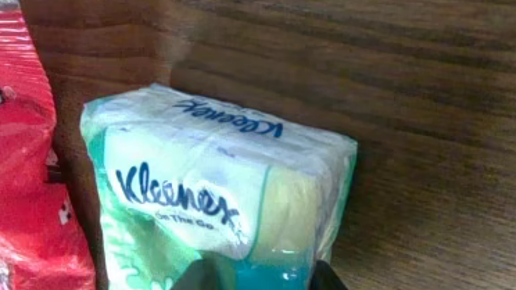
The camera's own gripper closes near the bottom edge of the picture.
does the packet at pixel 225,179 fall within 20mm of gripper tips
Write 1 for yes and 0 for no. 0
